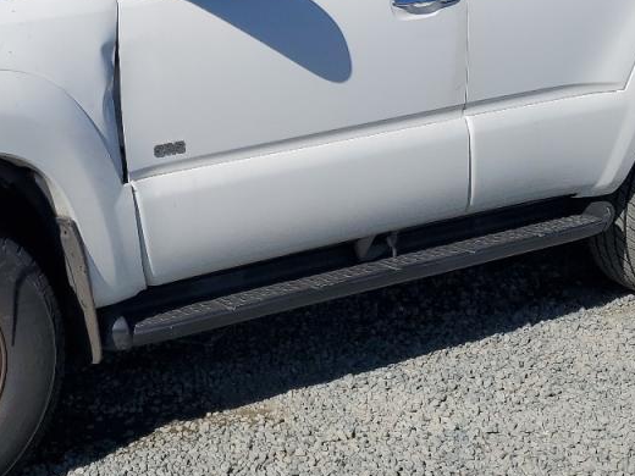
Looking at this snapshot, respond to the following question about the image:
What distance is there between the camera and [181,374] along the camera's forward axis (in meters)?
4.25

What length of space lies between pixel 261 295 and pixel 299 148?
46 centimetres

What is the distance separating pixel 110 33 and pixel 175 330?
0.87 m

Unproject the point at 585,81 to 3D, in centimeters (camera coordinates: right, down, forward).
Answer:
(92, -55, 431)

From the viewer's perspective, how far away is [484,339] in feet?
15.1

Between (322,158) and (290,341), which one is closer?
(322,158)

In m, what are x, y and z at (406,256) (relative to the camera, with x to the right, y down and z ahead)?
(0.29, 0.06, 4.09)

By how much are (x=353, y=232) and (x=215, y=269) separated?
49 centimetres

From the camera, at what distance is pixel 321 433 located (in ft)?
12.7

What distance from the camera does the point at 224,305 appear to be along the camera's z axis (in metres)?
3.63

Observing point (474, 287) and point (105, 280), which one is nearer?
point (105, 280)

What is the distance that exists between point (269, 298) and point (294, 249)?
19 centimetres

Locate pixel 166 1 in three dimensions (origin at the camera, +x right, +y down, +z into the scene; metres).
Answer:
(-0.42, -0.66, 3.36)

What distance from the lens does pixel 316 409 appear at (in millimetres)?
4014

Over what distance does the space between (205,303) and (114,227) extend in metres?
0.43

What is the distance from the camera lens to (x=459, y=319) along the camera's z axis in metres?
4.78

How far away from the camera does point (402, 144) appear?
3878 millimetres

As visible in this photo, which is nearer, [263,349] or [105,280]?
[105,280]

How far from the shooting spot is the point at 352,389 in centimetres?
415

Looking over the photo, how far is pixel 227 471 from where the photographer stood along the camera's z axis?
3.62 meters

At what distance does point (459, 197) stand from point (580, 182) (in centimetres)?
57
